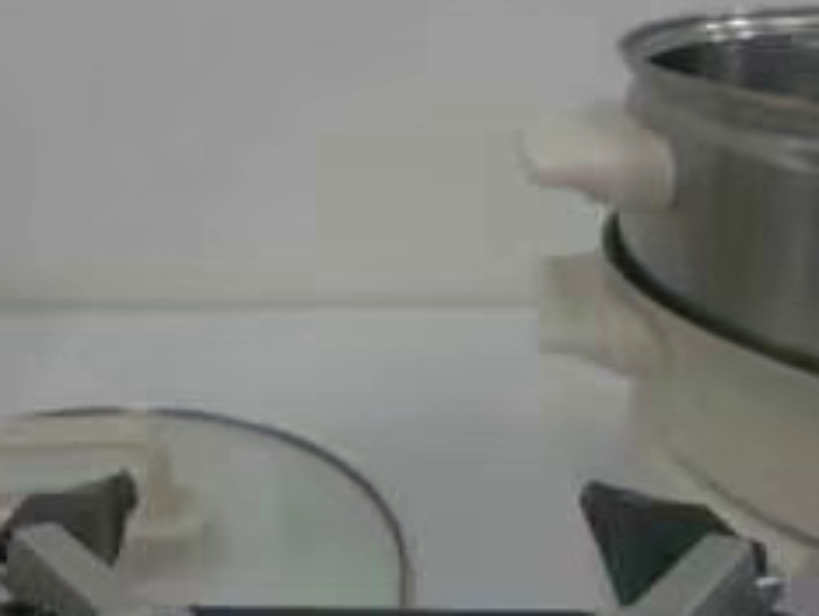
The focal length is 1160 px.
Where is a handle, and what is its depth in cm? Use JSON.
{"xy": [589, 152], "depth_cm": 36.2}
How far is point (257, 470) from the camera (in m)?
0.566
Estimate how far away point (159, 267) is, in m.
0.767
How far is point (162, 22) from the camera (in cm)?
71.8
